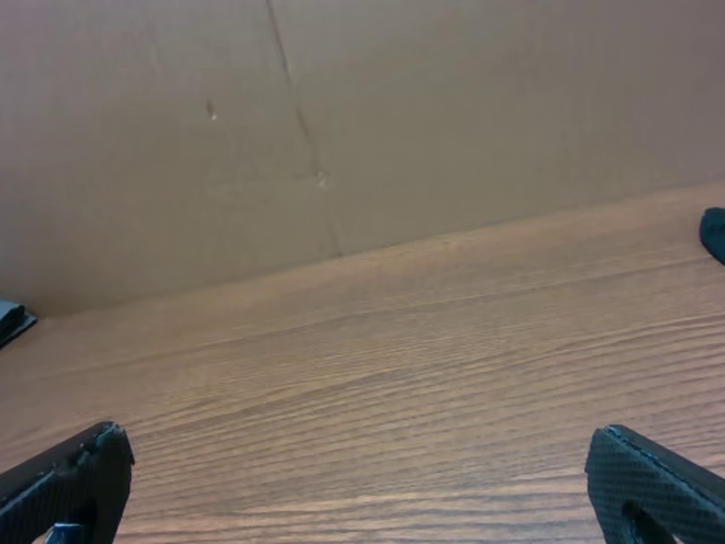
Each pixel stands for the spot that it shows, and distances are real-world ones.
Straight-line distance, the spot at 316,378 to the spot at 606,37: 45.6 cm.
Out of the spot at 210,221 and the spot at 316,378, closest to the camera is the spot at 316,378.
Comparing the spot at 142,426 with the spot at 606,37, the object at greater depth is the spot at 606,37.
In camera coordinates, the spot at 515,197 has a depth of 59.6 cm.
